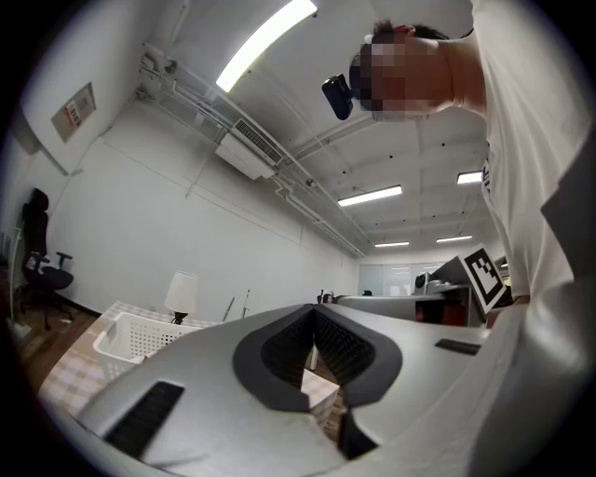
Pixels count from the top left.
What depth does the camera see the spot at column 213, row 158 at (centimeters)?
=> I'd estimate 184.3 cm.
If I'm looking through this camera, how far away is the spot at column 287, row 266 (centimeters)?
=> That's 285.5 cm.
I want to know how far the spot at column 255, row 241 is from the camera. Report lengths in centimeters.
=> 238.6 cm.
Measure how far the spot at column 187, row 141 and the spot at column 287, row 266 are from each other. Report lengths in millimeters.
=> I get 2829 mm.
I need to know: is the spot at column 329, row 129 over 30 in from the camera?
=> Yes.
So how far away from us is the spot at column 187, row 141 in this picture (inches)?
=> 59.0 in.
